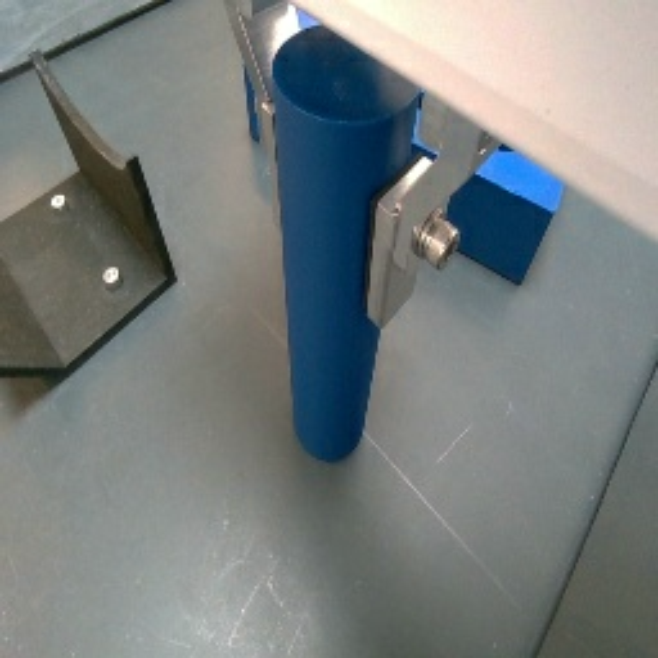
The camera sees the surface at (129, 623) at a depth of 18 cm.
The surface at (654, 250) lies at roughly 28 cm from the camera.
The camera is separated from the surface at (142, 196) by 22 cm.
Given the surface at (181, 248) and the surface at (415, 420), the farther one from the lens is the surface at (181, 248).
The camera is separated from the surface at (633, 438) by 21 cm.
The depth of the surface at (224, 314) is 25 cm.
